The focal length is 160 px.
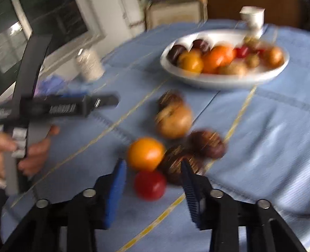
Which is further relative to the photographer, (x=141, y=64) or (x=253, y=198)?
(x=141, y=64)

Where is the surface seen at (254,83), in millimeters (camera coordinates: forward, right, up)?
(197, 142, 59)

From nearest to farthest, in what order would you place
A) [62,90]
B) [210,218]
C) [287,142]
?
[210,218] → [287,142] → [62,90]

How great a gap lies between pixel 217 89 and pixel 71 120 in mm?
281

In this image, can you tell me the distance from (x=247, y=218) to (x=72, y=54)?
1.474 meters

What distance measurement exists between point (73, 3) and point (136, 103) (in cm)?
145.5

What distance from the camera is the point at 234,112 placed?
0.665ft

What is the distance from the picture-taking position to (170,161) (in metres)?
0.157

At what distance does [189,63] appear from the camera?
9.18 inches

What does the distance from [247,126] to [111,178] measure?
0.169 m

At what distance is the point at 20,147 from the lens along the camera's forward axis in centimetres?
15.4

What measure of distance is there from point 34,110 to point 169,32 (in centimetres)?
60.1

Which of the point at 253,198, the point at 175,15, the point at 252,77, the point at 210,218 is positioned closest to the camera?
the point at 210,218

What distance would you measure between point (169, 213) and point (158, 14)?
166.3cm

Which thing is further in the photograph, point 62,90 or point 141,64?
point 62,90

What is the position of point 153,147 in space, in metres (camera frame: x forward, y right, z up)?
(0.165, -0.001, -0.022)

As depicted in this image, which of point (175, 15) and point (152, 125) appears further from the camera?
point (175, 15)

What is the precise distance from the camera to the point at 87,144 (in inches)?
9.45

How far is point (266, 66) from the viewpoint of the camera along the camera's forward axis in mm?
233

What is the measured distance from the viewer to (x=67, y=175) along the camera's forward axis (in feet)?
0.657

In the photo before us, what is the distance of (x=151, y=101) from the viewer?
0.272 meters

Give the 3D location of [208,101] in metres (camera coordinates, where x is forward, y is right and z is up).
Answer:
(0.231, 0.079, 0.036)

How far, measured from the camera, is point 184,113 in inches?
7.35
